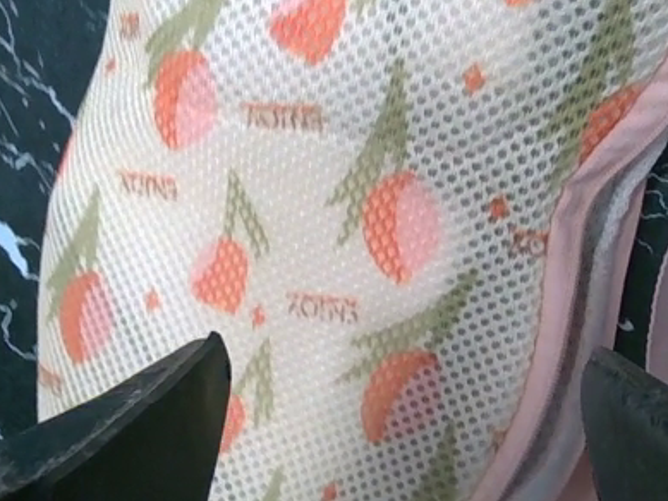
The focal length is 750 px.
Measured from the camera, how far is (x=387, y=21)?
173mm

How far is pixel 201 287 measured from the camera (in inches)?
8.70

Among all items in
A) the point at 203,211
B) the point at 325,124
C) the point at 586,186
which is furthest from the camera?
the point at 203,211

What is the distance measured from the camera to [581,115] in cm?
16.2

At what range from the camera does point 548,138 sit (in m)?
0.166

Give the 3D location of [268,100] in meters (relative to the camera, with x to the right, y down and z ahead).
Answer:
(-0.016, -0.038, 0.192)

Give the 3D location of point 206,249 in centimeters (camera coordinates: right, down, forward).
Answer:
(-3.6, 0.0, 21.9)

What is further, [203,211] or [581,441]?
[203,211]

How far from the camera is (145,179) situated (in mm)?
224

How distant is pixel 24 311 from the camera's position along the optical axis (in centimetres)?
32.8

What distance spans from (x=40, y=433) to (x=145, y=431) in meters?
0.014

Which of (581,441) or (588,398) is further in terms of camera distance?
(581,441)

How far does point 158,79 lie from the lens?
210 mm

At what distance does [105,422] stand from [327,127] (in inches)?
4.25

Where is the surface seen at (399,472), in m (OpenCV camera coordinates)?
(0.017, 0.057, 0.190)

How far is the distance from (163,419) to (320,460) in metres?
0.095

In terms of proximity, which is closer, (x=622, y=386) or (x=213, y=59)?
(x=622, y=386)

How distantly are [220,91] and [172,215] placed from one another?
45 mm

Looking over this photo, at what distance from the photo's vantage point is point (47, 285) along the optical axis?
0.833 feet

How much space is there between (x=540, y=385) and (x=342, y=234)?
6.3 centimetres

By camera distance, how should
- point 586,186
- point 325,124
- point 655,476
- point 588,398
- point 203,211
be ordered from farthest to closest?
1. point 203,211
2. point 325,124
3. point 586,186
4. point 588,398
5. point 655,476

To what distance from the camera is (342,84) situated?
0.182 meters

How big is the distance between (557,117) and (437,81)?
0.094 ft
